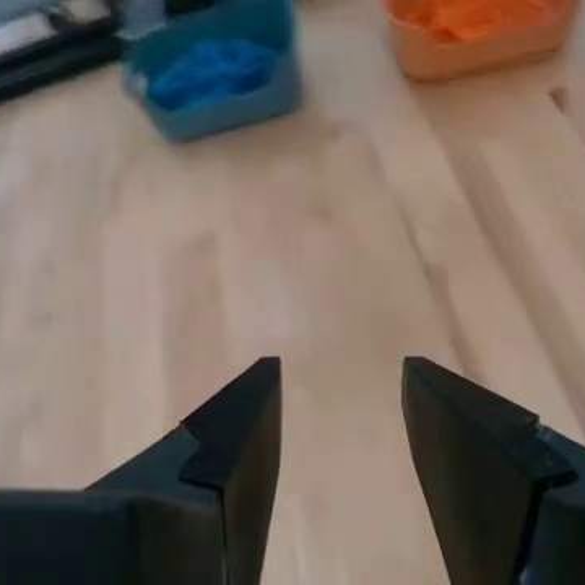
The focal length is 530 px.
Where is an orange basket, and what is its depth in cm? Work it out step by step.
Position in the image: (457, 38)
Edge pixels: (392, 40), (566, 40)
Span in pixels = 566 - 392 = 174 px
Actual span ≈ 13.9 cm
Depth = focal length · actual span / span in pixels = 530 · 13.9 / 174 = 42.3 cm
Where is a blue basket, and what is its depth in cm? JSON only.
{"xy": [229, 23], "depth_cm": 47.7}
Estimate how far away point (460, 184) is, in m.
0.380
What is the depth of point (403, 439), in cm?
30.0
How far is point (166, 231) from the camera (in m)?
0.428
